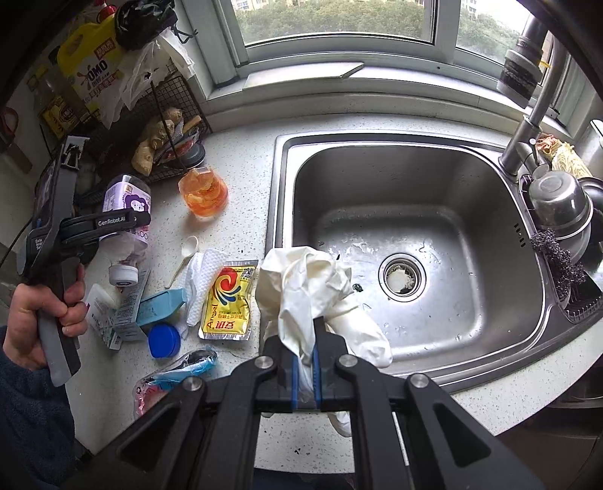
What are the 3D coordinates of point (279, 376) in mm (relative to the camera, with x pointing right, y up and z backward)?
(-9, -45, -76)

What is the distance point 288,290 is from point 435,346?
37.8 cm

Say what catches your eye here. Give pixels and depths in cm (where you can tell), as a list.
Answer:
- steel sink (414,225): 45.3 cm
- crumpled cream rubber glove (312,286): 10.9 cm
- yellow foil sachet (228,301): 24.1 cm
- pale blue carton (160,307): 22.6 cm
- orange-filled glass cup (203,198)
- blue round cap (163,341): 21.8 cm

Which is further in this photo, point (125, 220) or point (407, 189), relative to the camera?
point (407, 189)

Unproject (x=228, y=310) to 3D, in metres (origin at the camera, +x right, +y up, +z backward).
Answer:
(-0.081, -0.059, -0.236)

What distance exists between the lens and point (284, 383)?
7.4cm

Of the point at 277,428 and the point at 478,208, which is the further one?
the point at 478,208

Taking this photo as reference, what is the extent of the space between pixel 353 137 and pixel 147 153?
33.4 cm

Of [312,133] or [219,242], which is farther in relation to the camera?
[312,133]

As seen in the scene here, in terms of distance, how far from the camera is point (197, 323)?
0.24m

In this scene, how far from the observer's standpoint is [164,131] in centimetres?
28.4

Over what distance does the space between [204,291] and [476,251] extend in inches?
19.67

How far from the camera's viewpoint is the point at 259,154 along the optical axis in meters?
0.34

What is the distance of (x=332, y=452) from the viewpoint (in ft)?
0.54

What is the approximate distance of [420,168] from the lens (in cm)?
36.4

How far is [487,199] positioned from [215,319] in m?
0.49

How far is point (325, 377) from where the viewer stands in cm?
7.4

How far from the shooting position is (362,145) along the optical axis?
332mm
